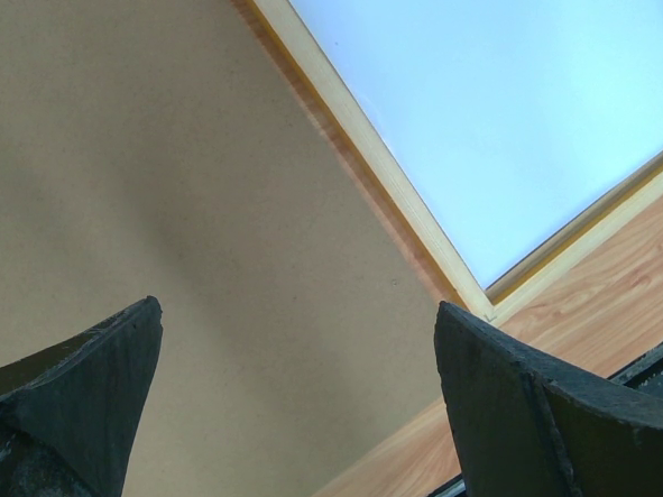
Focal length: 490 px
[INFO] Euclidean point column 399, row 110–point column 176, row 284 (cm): 17.4
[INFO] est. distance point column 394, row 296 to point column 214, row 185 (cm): 13.9
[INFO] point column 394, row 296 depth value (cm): 32.9
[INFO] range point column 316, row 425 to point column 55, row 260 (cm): 20.2
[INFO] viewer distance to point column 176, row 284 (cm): 29.5
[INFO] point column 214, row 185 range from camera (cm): 28.8
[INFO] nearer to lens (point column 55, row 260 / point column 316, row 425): point column 55, row 260
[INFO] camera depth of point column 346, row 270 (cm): 31.7
